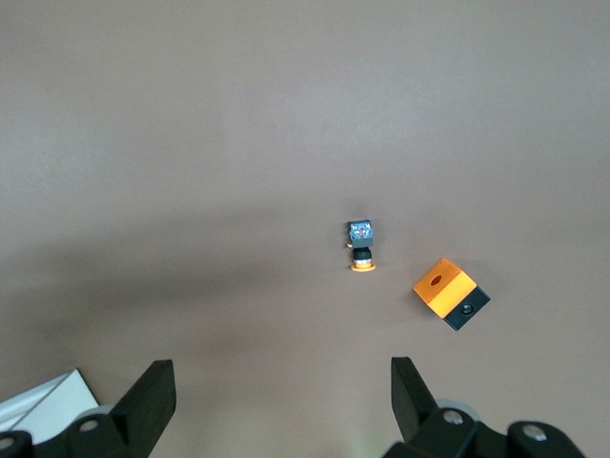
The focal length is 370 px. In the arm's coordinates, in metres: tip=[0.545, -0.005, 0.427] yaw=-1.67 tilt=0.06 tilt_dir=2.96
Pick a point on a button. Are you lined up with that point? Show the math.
Button: at (361, 246)
Going straight down, the gripper lands at: (299, 221)
Offset right in the image ~ 0.095 m
Offset up in the image ~ -0.036 m
Image right, in the arm's axes = (cos(yaw), sin(yaw)) = (cos(-1.67), sin(-1.67)) = (-0.099, -0.995)
Image up, in the arm's axes = (-sin(yaw), cos(yaw)) = (0.995, -0.099)
Move = offset right * image right + offset up * image up = 0.095 * (-0.099, -0.995) + (-0.036) * (0.995, -0.099) = (-0.045, -0.091) m
Goal = tip + move = (0.545, -0.005) + (-0.045, -0.091) = (0.500, -0.096) m
Length of the move = sqrt((-0.045)**2 + (-0.091)**2) = 0.102 m
Lined up (within 0.02 m)? 0.102 >= 0.02, so no
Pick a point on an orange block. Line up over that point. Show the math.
Orange block: at (447, 291)
Going straight down, the gripper lands at: (299, 221)
Offset right in the image ~ 0.214 m
Offset up in the image ~ -0.094 m
Image right, in the arm's axes = (cos(yaw), sin(yaw)) = (cos(-1.67), sin(-1.67)) = (-0.099, -0.995)
Image up, in the arm's axes = (-sin(yaw), cos(yaw)) = (0.995, -0.099)
Move = offset right * image right + offset up * image up = 0.214 * (-0.099, -0.995) + (-0.094) * (0.995, -0.099) = (-0.115, -0.204) m
Goal = tip + move = (0.545, -0.005) + (-0.115, -0.204) = (0.430, -0.209) m
Length of the move = sqrt((-0.115)**2 + (-0.204)**2) = 0.234 m
Lined up before moving (within 0.02 m)? 0.234 >= 0.02, so no
